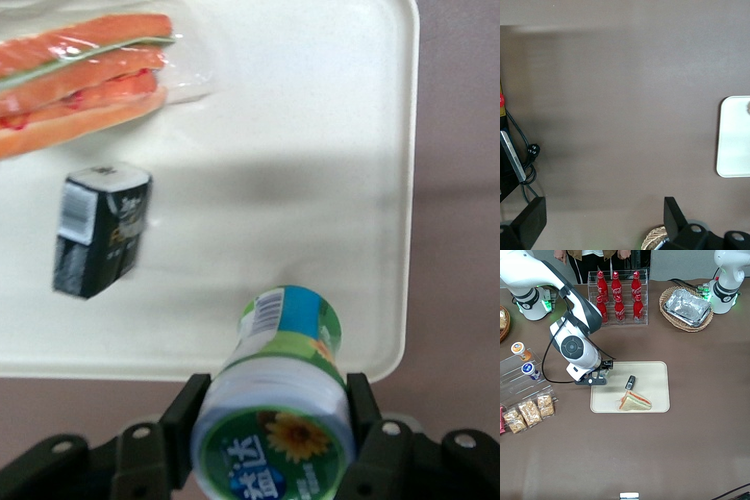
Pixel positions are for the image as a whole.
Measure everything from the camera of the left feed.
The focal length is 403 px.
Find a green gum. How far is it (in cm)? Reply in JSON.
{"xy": [277, 408], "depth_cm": 12.1}
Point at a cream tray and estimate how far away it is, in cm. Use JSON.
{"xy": [312, 187], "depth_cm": 25.8}
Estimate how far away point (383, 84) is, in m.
0.234
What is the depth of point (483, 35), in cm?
22.2
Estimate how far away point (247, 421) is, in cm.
12.2
